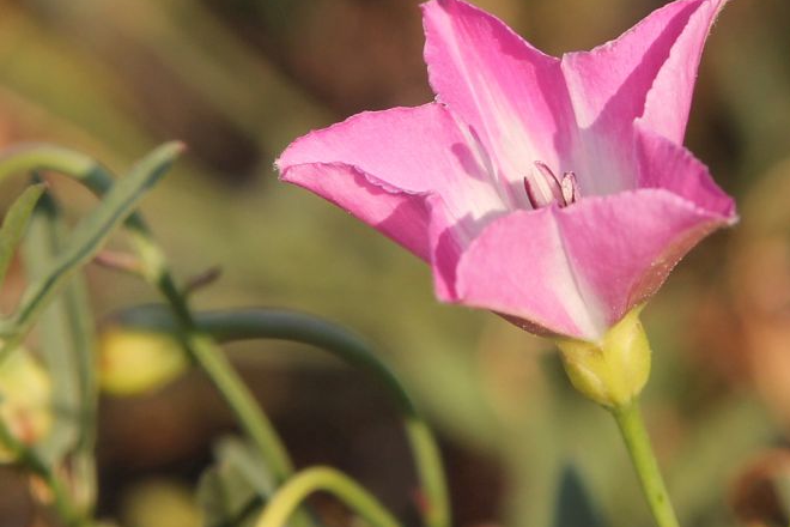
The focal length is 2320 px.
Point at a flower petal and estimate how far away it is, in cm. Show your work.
Location: (581, 260)
Endpoints: (450, 297), (718, 223)
Apparent span = sqrt((718 - 450)^2 + (297 - 223)^2) = 278 px
Actual span: about 1.4 cm
Distance from the camera = focal length * actual span / apparent span = 2320 * 1.4 / 278 = 11.7 cm
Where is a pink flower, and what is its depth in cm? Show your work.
Location: (533, 167)
Endpoints: (284, 176), (704, 167)
Apparent span = sqrt((704 - 284)^2 + (176 - 167)^2) = 420 px
Actual span: about 2.3 cm
Distance from the camera = focal length * actual span / apparent span = 2320 * 2.3 / 420 = 12.7 cm
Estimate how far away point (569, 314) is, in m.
0.12
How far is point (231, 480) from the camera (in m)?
0.14
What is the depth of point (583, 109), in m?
0.13
